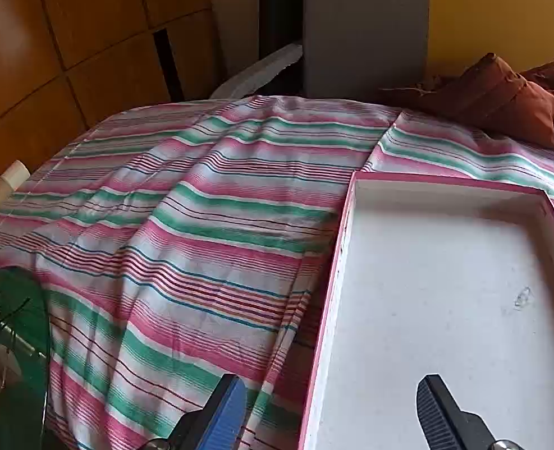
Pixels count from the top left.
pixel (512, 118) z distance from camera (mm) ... 364
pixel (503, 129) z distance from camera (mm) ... 383
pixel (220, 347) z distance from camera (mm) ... 233
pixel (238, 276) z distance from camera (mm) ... 283
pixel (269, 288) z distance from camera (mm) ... 266
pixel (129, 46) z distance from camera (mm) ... 964
